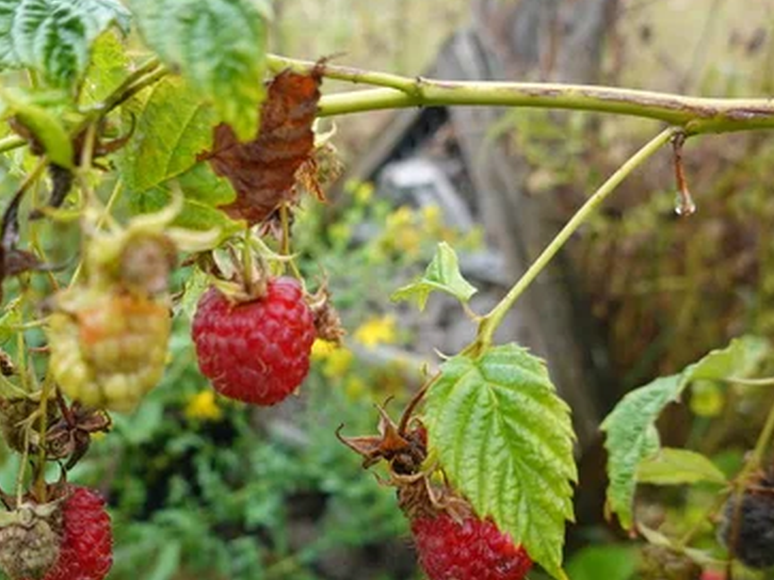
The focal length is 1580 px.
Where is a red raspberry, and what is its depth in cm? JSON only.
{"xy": [254, 342], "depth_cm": 26.0}
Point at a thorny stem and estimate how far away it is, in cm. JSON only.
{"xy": [563, 237], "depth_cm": 26.3}
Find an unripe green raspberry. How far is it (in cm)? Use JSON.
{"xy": [107, 346], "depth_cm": 21.5}
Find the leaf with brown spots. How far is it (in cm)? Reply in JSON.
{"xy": [269, 148], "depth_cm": 24.4}
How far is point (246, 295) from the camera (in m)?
0.263
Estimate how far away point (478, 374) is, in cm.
27.0
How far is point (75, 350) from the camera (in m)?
0.217
